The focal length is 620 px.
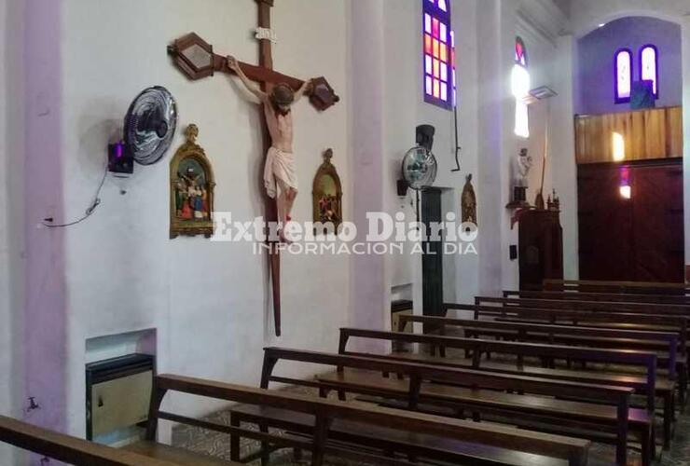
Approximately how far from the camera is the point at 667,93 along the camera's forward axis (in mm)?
14391

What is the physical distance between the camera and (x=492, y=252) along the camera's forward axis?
1026 centimetres

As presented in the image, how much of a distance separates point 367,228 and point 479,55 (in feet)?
15.4

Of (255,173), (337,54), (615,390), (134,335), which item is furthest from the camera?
(337,54)

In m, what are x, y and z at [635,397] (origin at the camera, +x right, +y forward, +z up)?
(2.64, 5.64, -1.50)

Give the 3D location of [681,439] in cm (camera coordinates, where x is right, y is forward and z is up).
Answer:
(249, 458, -153)

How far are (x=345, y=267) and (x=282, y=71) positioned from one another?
7.68 feet

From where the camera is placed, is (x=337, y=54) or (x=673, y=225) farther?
(x=673, y=225)

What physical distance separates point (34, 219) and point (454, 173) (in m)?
6.96

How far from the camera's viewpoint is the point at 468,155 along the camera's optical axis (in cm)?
1017

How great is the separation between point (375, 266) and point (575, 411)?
3.80m

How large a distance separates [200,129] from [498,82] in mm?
6417

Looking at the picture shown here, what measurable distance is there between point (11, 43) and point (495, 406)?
3.72 metres

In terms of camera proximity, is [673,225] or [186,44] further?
[673,225]

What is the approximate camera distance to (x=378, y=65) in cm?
720

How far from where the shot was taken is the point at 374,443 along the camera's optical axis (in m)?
3.26

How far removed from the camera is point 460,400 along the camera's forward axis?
3.89 m

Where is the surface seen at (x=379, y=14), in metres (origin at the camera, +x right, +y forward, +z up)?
(0.41, 7.25, 2.56)

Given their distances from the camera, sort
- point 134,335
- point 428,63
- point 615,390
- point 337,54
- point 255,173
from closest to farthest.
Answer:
point 615,390
point 134,335
point 255,173
point 337,54
point 428,63

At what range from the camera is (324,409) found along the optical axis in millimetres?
2850

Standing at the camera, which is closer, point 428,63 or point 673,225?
point 428,63

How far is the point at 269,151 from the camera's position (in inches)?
230

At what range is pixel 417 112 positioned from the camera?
874cm
